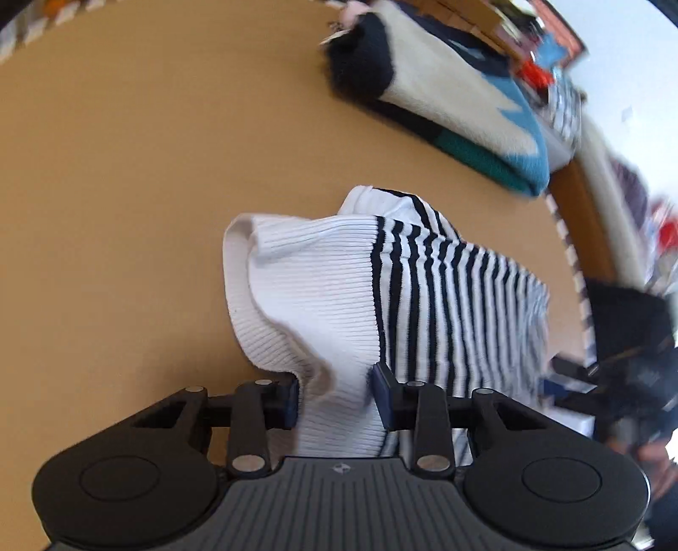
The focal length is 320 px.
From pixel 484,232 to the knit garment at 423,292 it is twelve centimetres.
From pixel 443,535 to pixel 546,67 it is one hundred twenty-nine centimetres.
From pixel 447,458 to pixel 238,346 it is eleven centimetres.
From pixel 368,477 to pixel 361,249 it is thirteen centimetres.
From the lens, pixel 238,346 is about fifteen centimetres away.
